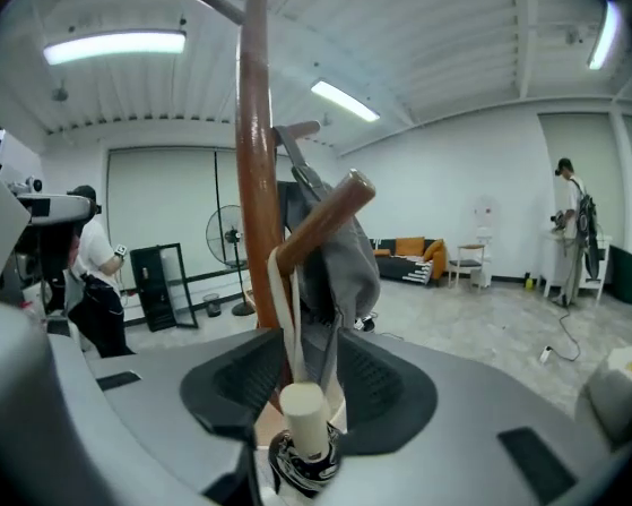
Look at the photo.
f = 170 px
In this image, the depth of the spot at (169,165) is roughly 2.44 m.
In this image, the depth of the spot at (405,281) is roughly 3.44 m.
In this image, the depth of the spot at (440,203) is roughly 3.19 m.
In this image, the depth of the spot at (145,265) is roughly 1.99 m.
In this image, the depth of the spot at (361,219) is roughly 4.84 m.
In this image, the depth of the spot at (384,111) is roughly 2.83 m.
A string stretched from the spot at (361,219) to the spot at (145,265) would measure 5.06 m.
